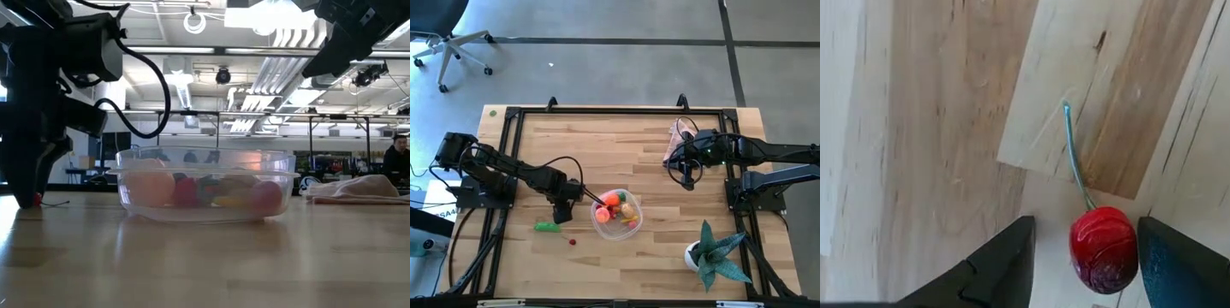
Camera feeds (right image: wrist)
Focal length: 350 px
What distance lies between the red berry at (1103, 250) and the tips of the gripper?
0.012 m.

